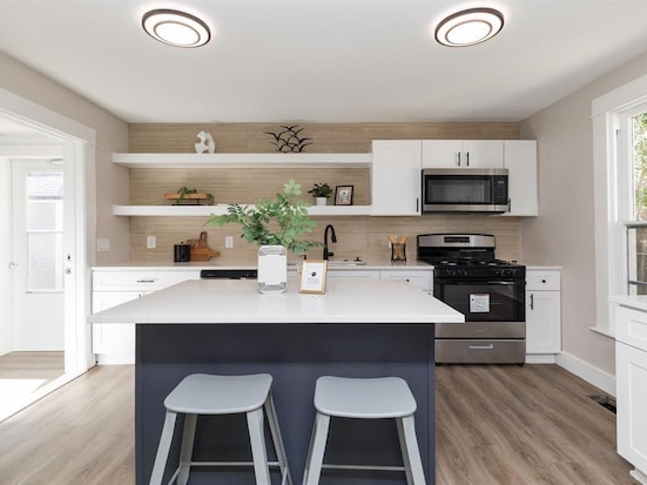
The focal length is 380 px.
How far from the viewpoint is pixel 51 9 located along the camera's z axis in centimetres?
195

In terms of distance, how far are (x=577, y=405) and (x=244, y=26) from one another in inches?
126

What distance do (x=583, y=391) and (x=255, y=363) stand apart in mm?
2560

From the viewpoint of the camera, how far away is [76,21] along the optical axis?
2044 millimetres

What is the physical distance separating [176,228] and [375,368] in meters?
3.03

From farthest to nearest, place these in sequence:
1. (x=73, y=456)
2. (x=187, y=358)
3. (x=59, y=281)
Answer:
1. (x=59, y=281)
2. (x=73, y=456)
3. (x=187, y=358)

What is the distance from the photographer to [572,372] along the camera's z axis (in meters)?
3.22

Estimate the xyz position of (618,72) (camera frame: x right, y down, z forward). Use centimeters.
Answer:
(206, -119, 272)

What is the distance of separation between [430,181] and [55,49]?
3.03m

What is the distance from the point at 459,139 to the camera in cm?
405

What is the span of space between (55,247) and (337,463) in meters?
3.67

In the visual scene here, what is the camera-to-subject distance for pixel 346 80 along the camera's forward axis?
9.50 ft

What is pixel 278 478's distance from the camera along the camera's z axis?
5.52 feet

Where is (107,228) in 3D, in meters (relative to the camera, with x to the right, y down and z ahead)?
(-2.05, -0.13, 3.60)

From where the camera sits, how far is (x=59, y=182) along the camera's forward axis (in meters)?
3.88

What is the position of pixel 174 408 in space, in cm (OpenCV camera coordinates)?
(-51, 56, 129)

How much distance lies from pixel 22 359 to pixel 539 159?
5.26 metres

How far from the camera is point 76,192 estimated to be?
3.22 meters

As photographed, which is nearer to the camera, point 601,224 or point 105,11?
point 105,11

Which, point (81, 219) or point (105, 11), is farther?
point (81, 219)

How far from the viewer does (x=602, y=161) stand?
9.37 ft

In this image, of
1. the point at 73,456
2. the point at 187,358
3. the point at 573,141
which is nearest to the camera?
the point at 187,358
